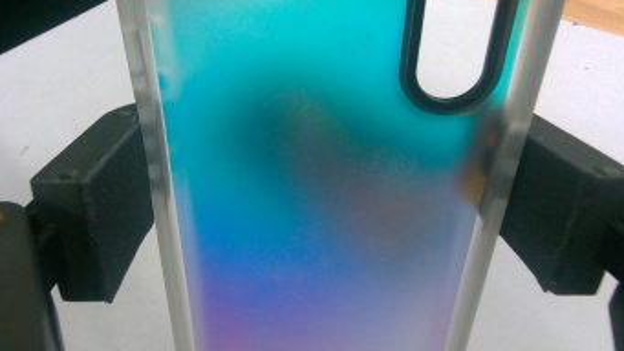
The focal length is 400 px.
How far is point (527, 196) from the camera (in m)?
0.079
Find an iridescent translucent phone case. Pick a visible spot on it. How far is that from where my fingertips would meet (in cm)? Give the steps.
Where the fingertips would meet: pixel (316, 154), depth: about 11.2 cm
Iridescent translucent phone case: pixel (332, 174), depth: about 7.8 cm
Forward = object depth - fingertip depth = 7.8 - 11.2 = -3.4 cm
Right of the fingertips: about 0.0 cm
Down from the fingertips: about 0.2 cm
Straight-line distance = sqrt(forward^2 + right^2 + down^2) = sqrt((-3.4)^2 + 0.0^2 + 0.2^2) = 3.4 cm
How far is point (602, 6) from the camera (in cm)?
36.3
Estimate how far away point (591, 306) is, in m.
0.183
